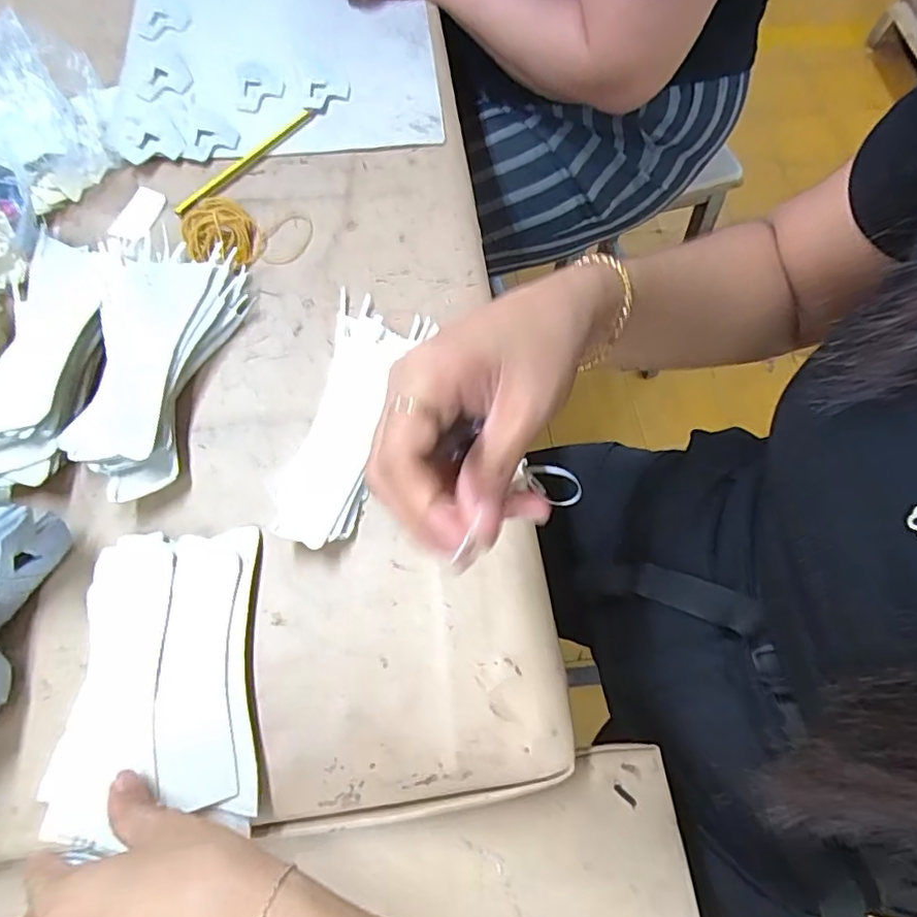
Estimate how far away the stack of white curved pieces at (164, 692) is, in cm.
33.8
